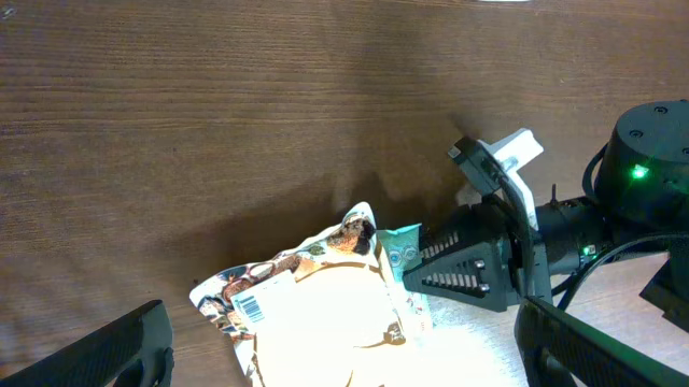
1. Are my fingertips within 480 mm of the small barcode? True or false?
true
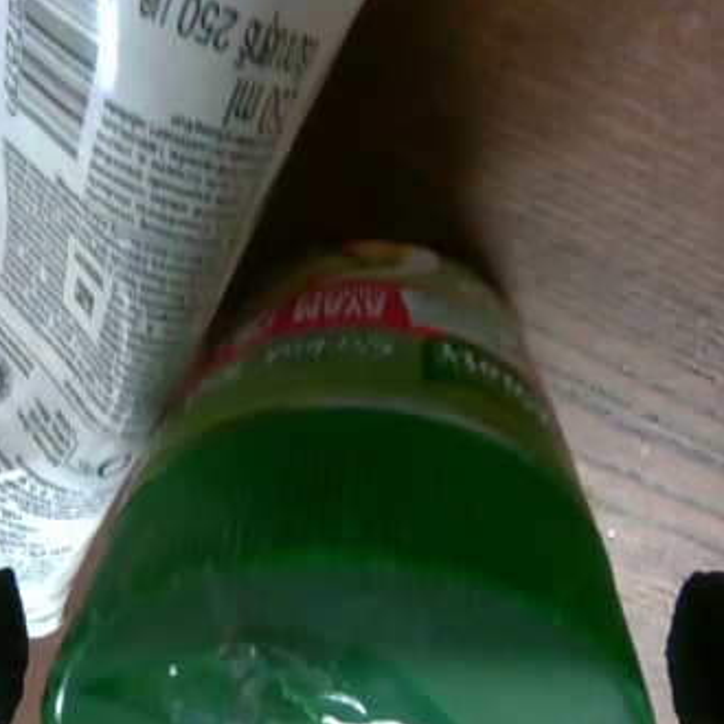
2. Are my fingertips within 44 mm of the barcode label at (x=58, y=44)? True or false?
false
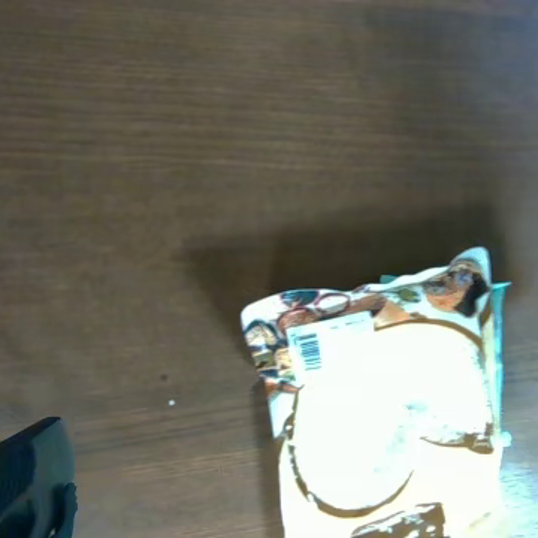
3. Are my fingertips within 100 mm of the small barcode? True or false?
false
